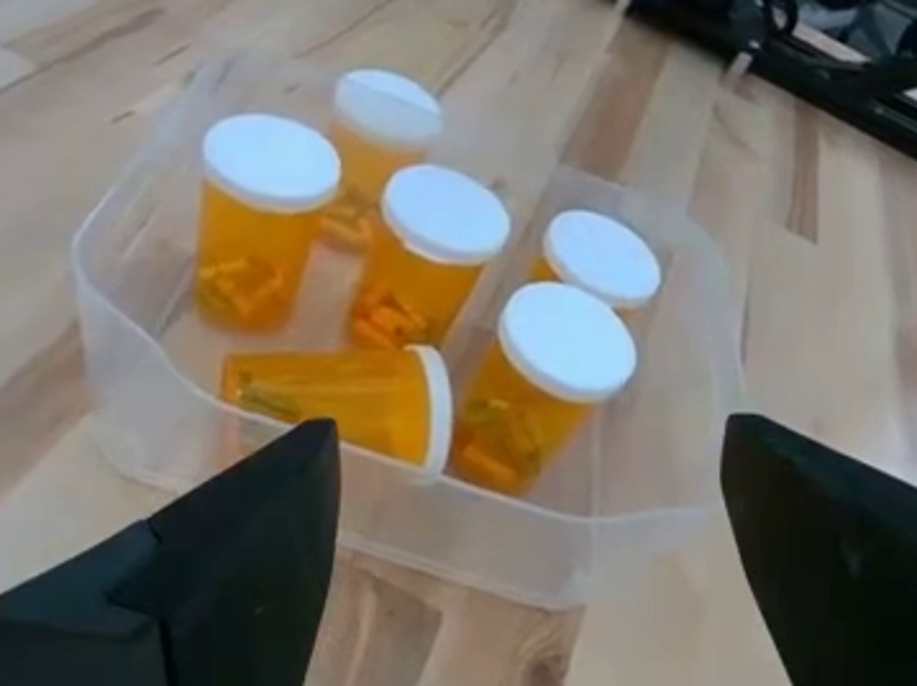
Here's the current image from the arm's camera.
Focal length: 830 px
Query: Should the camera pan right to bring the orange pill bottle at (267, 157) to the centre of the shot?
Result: no
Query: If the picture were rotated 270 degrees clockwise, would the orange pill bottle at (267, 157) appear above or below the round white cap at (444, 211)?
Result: below
